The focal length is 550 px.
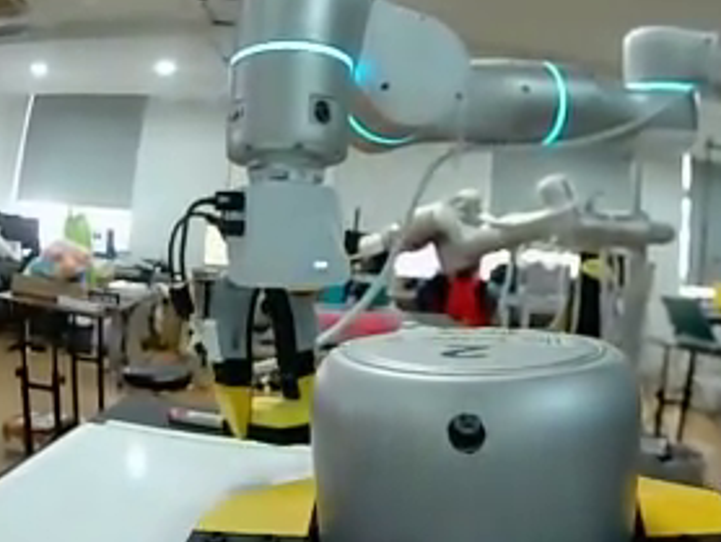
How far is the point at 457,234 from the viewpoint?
65.68 inches

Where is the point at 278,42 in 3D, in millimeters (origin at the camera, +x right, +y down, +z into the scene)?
(-65, -162, 373)

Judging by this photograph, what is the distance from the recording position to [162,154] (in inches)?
185.14

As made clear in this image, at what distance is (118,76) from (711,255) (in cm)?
557.4

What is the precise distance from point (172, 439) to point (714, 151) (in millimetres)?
4928

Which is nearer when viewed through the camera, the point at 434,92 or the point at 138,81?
the point at 434,92

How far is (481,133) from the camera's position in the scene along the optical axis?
1.869ft

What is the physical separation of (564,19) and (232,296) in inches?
135.26

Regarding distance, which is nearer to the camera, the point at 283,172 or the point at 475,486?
the point at 475,486

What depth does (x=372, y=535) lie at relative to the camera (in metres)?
0.073

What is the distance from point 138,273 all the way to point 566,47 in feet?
12.873

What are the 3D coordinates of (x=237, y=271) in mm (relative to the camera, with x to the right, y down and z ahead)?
(-90, 0, 393)

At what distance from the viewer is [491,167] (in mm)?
4700

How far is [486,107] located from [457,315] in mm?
3750

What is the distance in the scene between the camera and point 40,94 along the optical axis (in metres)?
4.639

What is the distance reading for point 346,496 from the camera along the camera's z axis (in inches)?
3.01

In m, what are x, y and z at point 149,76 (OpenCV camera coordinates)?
(-1.999, -1.699, 4.534)

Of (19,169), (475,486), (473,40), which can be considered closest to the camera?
(475,486)

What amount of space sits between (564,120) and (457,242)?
110.2 cm

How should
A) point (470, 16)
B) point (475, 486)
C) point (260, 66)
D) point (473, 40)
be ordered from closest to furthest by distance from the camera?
1. point (475, 486)
2. point (260, 66)
3. point (470, 16)
4. point (473, 40)

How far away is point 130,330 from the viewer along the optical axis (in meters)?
3.473

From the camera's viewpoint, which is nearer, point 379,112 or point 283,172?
point 283,172

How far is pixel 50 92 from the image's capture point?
465.1cm
